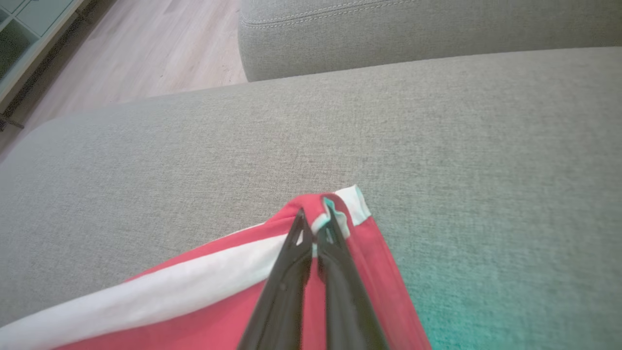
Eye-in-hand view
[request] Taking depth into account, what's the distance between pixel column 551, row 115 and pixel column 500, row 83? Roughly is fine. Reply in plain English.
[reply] roughly 3 centimeters
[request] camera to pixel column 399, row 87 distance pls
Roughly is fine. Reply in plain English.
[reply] Roughly 15 centimeters from the viewpoint.
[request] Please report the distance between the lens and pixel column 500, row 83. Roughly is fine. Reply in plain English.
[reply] I'd estimate 13 centimeters.
